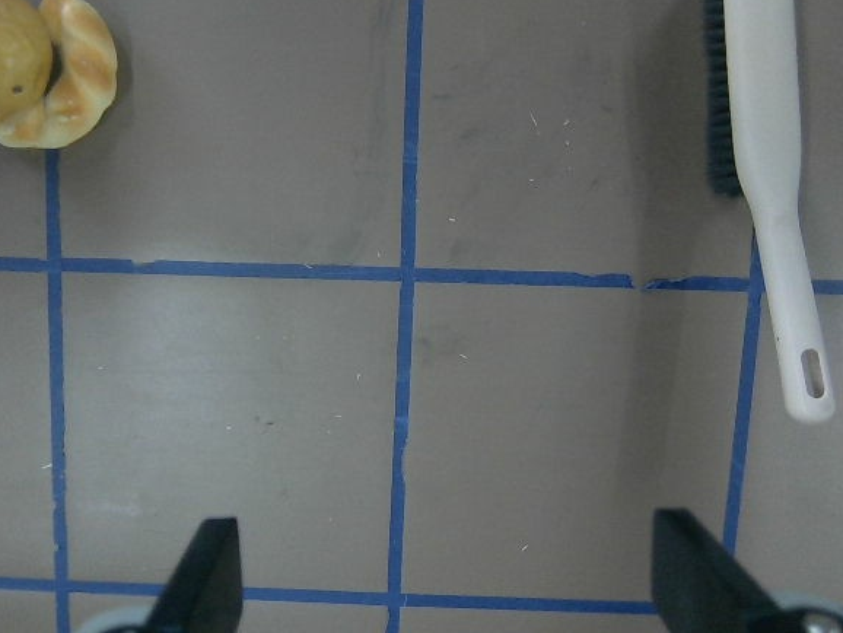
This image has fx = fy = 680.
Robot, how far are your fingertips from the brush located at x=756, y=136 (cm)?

34 cm.

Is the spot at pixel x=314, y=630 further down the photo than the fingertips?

Yes.

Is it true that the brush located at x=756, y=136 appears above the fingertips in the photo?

Yes.

